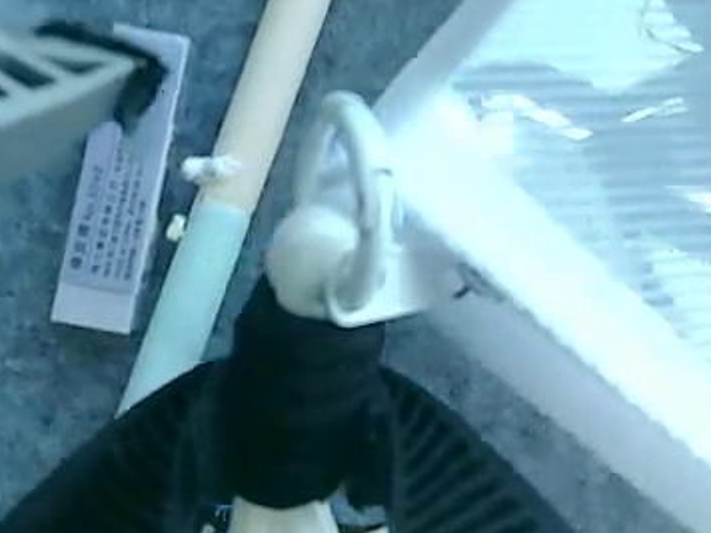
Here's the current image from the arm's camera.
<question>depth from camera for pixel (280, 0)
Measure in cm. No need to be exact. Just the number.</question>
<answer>18</answer>
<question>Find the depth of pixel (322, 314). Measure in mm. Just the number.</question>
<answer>112</answer>
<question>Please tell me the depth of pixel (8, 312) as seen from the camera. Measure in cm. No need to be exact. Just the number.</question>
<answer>19</answer>
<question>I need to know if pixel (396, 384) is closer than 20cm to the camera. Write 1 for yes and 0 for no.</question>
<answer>1</answer>
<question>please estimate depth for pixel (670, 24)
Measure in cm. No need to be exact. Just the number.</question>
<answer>18</answer>
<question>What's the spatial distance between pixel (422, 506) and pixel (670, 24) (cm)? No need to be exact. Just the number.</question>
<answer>13</answer>
